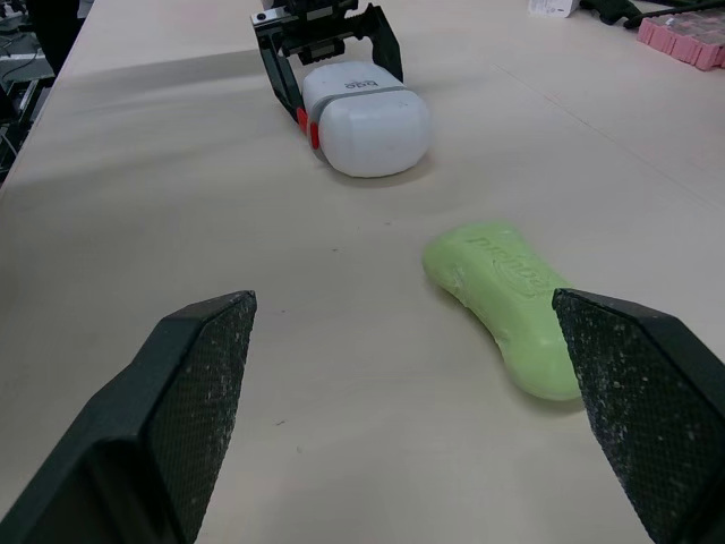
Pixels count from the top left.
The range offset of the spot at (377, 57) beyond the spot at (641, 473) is 25.5 centimetres.
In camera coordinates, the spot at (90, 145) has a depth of 30.9 centimetres.
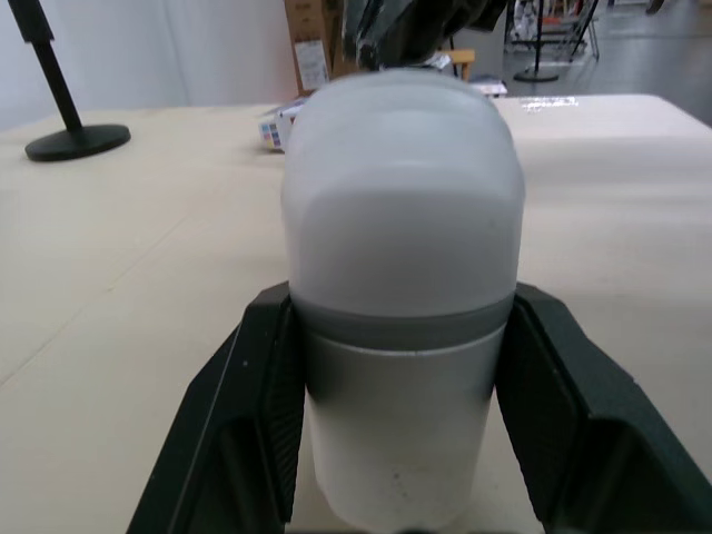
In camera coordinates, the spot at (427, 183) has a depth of 6.4 centimetres.
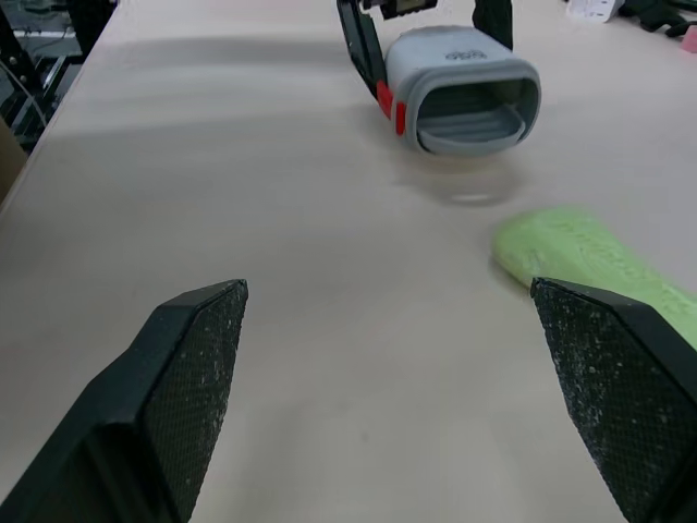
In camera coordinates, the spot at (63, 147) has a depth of 25.4 centimetres.
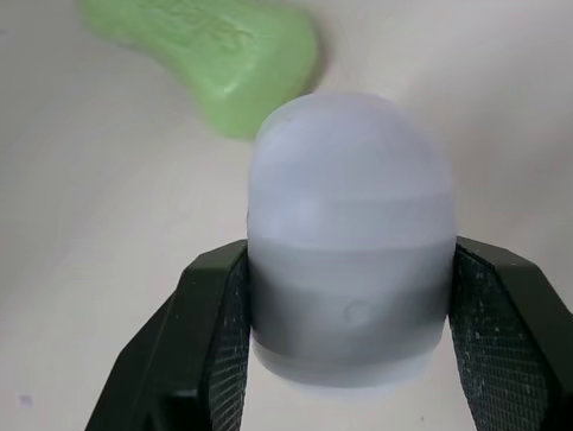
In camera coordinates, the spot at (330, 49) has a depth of 16.9 centimetres.
